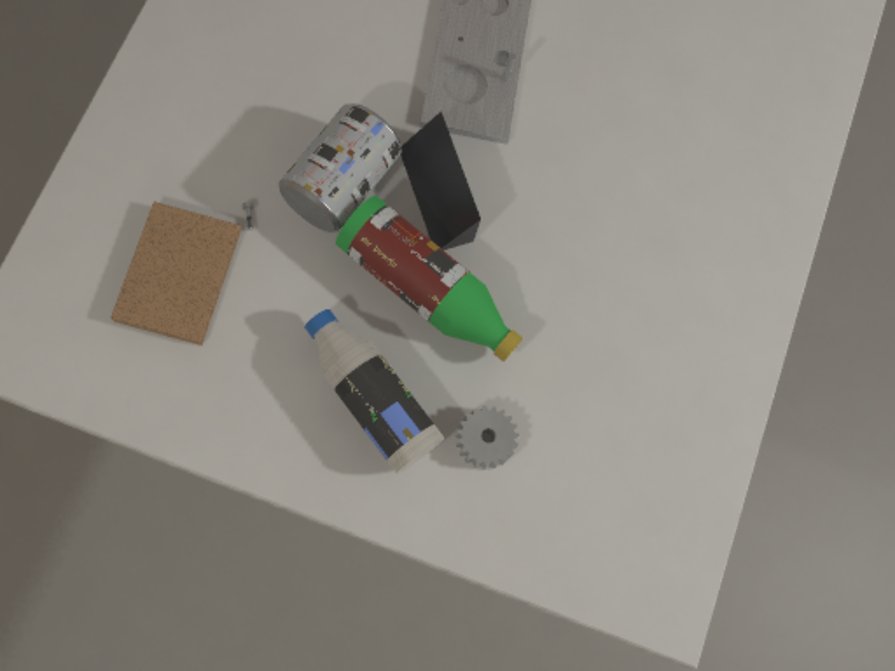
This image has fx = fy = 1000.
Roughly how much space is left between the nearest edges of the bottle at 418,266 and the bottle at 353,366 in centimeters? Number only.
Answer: 5.2
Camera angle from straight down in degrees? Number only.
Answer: 17
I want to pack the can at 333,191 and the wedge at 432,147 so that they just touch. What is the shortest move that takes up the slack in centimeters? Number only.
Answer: 1.6
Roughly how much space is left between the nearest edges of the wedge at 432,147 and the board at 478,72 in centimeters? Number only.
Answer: 0.9
